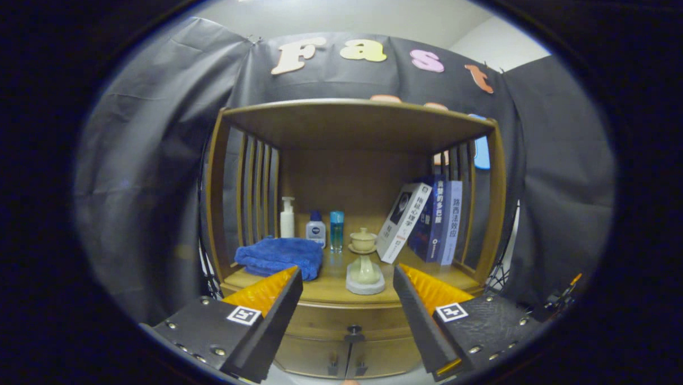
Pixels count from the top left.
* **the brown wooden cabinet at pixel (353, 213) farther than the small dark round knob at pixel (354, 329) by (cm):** 37.1
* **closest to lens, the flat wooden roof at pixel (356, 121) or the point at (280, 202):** flat wooden roof at pixel (356, 121)
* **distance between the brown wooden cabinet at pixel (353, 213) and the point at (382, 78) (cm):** 69.1
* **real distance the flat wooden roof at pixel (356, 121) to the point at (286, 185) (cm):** 37.7
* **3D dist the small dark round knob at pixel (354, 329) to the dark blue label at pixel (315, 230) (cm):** 35.4
